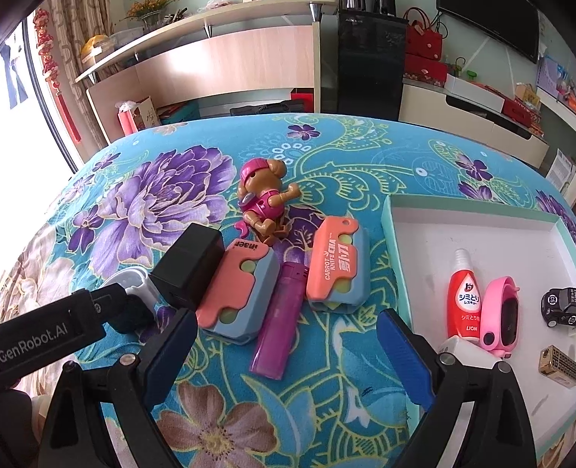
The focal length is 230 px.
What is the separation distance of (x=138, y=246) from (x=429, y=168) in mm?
329

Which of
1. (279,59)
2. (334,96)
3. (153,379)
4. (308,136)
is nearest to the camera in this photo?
(153,379)

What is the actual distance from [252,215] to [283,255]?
0.039 meters

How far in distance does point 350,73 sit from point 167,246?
1149 mm

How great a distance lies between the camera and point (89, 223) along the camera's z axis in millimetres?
210

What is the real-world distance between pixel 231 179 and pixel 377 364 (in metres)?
0.216

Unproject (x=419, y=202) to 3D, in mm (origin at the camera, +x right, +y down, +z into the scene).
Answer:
(109, -27, 170)

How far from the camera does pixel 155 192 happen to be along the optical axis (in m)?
0.242

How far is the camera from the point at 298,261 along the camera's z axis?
173 millimetres

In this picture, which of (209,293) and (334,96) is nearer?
(209,293)

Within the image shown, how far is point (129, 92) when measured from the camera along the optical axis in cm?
102.5

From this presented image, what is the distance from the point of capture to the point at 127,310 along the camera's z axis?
0.399 ft

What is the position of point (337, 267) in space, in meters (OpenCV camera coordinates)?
(0.032, 0.021, 0.144)

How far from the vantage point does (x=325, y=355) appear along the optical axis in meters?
0.125

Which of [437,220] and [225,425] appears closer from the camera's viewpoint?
[225,425]

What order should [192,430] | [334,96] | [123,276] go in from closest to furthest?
[192,430] < [123,276] < [334,96]

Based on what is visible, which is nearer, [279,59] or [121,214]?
[121,214]

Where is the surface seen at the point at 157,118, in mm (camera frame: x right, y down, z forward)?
(-797, -724, 1145)

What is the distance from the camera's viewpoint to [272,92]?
132.9 centimetres

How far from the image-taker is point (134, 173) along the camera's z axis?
27.3 centimetres

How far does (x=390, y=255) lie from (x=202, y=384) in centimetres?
15.4

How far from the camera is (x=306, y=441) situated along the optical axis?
0.089 meters

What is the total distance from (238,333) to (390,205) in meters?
0.135
